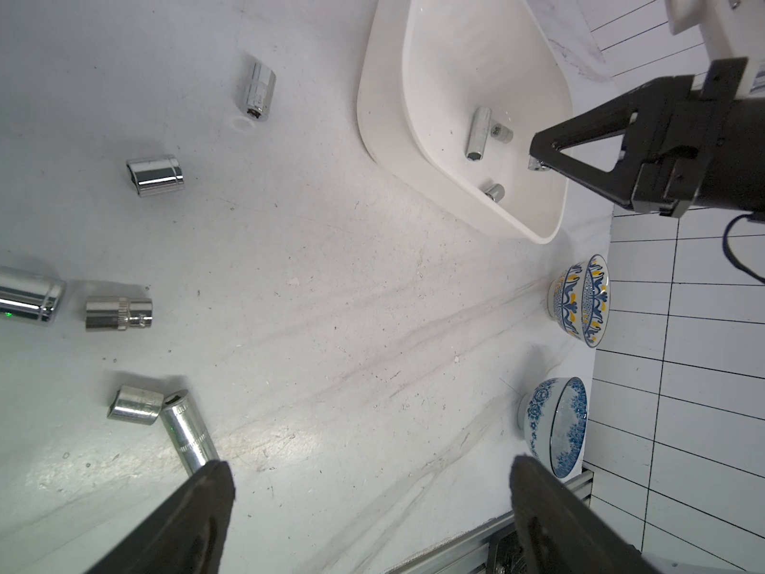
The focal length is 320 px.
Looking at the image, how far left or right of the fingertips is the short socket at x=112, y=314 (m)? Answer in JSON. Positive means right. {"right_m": -0.115}
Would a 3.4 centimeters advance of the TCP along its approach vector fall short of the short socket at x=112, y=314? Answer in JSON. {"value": true}
